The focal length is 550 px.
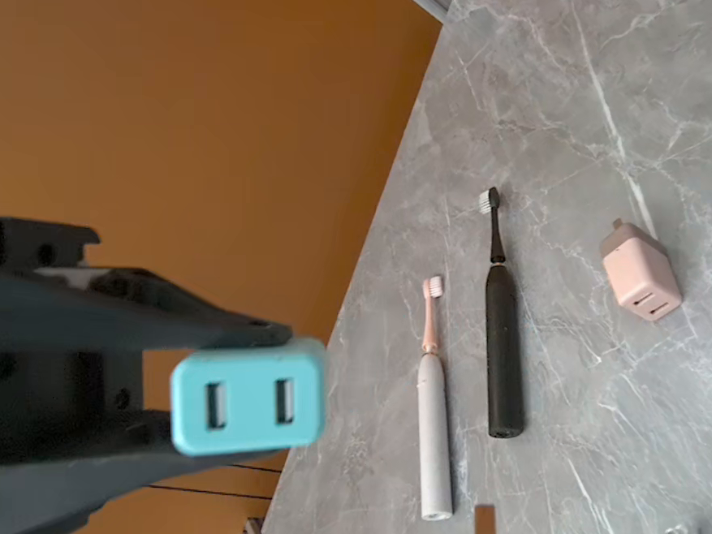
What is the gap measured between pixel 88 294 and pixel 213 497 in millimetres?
657

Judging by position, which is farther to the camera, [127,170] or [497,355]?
[127,170]

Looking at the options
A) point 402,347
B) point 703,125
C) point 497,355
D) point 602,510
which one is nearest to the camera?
point 602,510

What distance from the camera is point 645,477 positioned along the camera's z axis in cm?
28.3

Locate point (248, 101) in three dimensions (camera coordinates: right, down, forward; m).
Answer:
(-0.113, -0.180, 0.716)

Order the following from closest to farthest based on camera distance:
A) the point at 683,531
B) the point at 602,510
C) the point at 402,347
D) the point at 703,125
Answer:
the point at 683,531 → the point at 602,510 → the point at 703,125 → the point at 402,347

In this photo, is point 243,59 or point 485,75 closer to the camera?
point 485,75

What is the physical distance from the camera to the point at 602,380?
1.094ft

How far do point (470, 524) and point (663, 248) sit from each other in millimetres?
242

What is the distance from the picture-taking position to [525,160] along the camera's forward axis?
0.49 metres

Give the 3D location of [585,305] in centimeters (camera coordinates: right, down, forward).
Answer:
(16.7, 2.5, 36.8)

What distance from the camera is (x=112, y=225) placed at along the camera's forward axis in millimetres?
684

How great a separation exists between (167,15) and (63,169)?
0.19 m

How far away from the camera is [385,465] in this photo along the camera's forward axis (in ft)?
1.74

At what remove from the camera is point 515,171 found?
49.6 centimetres

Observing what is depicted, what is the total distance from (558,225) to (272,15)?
0.45 meters

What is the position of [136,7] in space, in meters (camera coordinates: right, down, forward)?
(-0.213, -0.249, 0.669)

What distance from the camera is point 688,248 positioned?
0.31 meters

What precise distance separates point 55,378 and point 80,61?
0.53 m

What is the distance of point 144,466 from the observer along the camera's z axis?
0.17 meters

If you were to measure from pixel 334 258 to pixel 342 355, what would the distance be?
13.9cm

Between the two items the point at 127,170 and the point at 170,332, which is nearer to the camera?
the point at 170,332

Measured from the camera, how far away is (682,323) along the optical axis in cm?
29.3
